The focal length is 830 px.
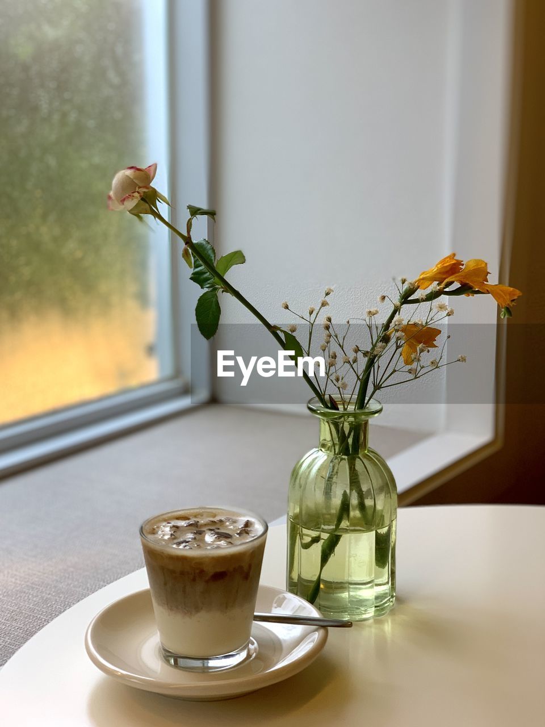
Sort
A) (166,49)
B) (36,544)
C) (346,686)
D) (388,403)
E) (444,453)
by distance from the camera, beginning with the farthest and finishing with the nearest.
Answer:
(166,49) → (444,453) → (36,544) → (388,403) → (346,686)

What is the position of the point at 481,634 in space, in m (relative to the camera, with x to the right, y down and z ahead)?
(0.19, 0.24, 0.75)

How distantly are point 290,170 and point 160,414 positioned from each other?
32.5 inches

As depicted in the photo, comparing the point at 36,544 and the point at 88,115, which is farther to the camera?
the point at 88,115

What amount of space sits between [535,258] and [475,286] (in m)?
1.47

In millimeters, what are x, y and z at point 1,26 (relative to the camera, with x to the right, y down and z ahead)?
(-661, -821, 2037)

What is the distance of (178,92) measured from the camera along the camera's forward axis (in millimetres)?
2488

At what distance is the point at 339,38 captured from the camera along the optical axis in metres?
2.08

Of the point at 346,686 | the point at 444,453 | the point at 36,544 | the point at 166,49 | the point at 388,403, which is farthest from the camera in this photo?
the point at 166,49

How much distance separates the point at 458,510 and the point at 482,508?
35 mm

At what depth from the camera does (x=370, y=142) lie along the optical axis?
6.80ft

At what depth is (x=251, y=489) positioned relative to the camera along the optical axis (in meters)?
1.81

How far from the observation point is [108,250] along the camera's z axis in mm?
2430

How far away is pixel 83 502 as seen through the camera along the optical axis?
1751mm

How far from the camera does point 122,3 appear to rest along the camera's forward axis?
238cm

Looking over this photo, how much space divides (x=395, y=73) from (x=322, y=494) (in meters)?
1.58

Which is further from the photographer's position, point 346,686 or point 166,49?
point 166,49

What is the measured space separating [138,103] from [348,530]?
2008 mm

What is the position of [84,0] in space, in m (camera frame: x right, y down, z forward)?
(-0.51, -0.98, 2.26)

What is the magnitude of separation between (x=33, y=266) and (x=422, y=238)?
3.32ft

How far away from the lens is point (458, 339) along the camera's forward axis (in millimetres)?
1601

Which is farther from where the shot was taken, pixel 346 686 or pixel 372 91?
pixel 372 91

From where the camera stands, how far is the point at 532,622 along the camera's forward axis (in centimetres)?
77
